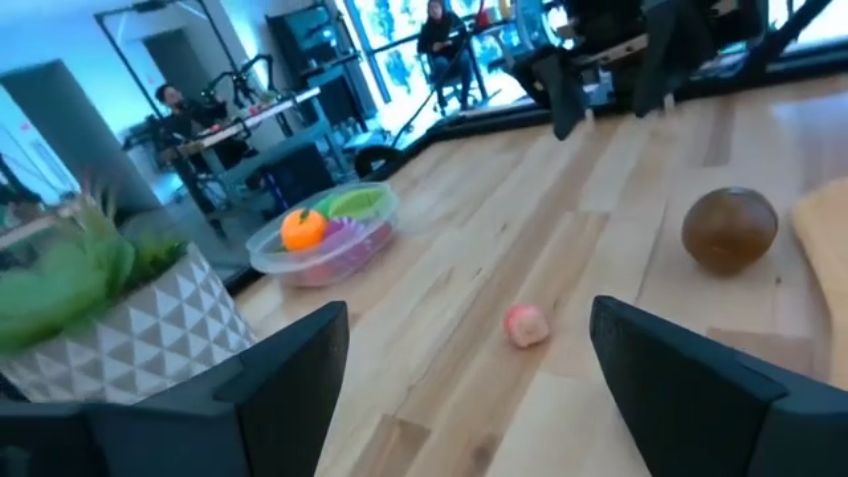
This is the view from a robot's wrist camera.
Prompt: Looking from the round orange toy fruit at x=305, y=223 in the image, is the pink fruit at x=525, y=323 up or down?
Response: Down.

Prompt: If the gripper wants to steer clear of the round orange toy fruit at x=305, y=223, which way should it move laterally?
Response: Right.

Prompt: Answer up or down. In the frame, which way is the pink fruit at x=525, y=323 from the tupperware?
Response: Down.

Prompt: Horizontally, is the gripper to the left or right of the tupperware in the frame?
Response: Right.

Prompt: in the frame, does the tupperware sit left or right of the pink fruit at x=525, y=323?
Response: Left.

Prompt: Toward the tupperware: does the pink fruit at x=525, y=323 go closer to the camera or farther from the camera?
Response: Farther.

